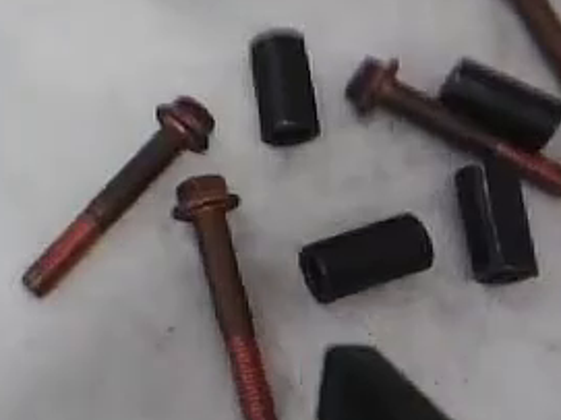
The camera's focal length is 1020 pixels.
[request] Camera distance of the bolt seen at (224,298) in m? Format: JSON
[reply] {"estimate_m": 0.291}
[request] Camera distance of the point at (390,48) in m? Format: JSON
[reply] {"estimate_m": 0.349}
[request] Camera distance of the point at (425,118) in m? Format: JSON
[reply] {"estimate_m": 0.326}
